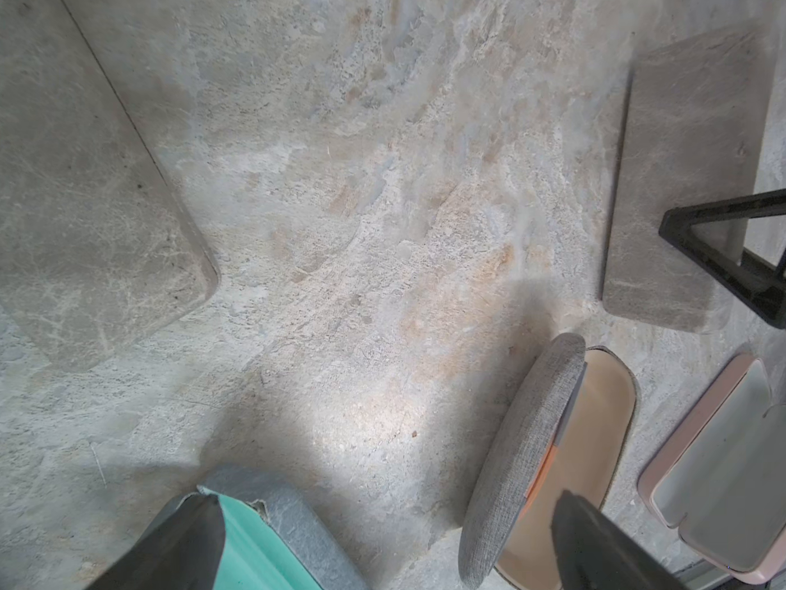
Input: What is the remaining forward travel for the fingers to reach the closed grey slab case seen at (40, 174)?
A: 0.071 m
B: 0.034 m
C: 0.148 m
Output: A
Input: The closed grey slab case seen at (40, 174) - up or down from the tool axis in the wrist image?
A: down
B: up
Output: B
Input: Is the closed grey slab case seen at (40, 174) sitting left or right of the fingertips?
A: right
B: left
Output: B
